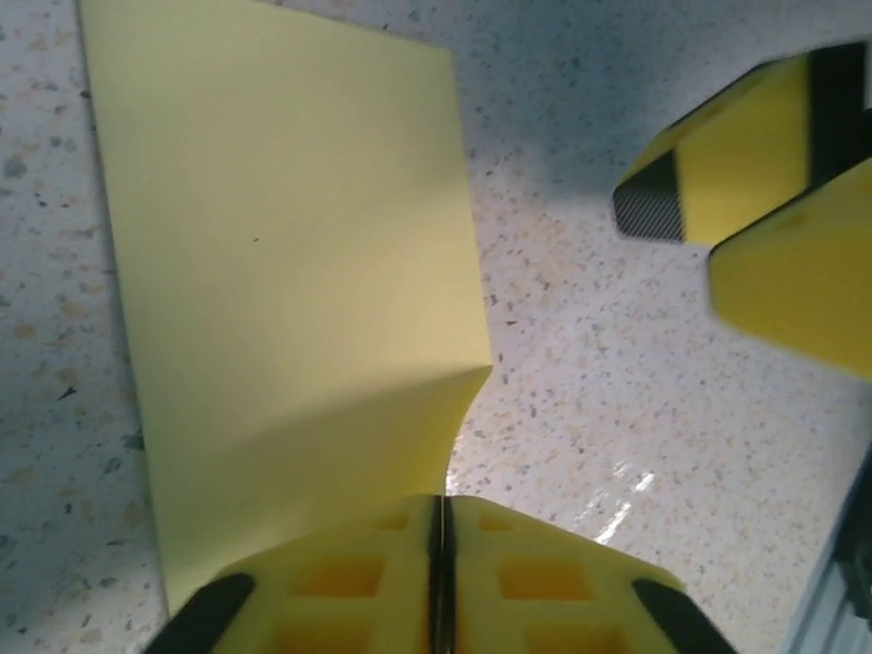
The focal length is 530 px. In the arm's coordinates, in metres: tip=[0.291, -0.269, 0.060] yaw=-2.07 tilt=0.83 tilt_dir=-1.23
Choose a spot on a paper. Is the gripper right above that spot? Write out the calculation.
Paper: at (288, 273)
Where the gripper would land: (328, 479)
Gap right in the image: about -0.012 m
Gap up in the image: about 0.051 m
Image right, in the arm's axes = (cos(yaw), sin(yaw)) = (cos(-2.07), sin(-2.07)) = (-0.479, -0.878)
Image up, in the arm's axes = (-sin(yaw), cos(yaw)) = (0.878, -0.479)
Move = gap right * image right + gap up * image up = -0.012 * (-0.479, -0.878) + 0.051 * (0.878, -0.479) = (0.051, -0.014) m
New position = tip + move = (0.291, -0.269) + (0.051, -0.014) = (0.342, -0.283) m
Length of the move = sqrt(0.051^2 + (-0.014)^2) = 0.053 m
Lined up (within 0.02 m)? 0.053 >= 0.02, so no
